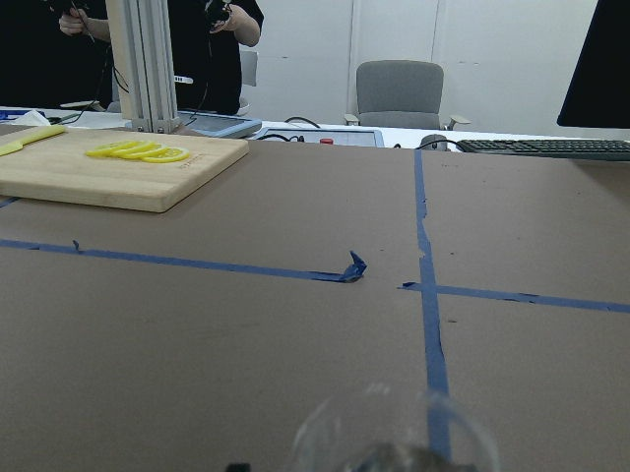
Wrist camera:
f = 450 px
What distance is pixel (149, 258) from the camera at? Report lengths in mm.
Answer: 346 millimetres.
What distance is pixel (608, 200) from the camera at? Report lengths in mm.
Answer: 491 millimetres.
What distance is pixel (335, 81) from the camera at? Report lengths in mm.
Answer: 2468 millimetres.
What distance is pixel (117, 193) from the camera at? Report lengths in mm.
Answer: 426 millimetres.
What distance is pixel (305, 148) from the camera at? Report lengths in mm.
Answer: 661 millimetres.
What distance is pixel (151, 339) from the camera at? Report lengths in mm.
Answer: 256 millimetres.
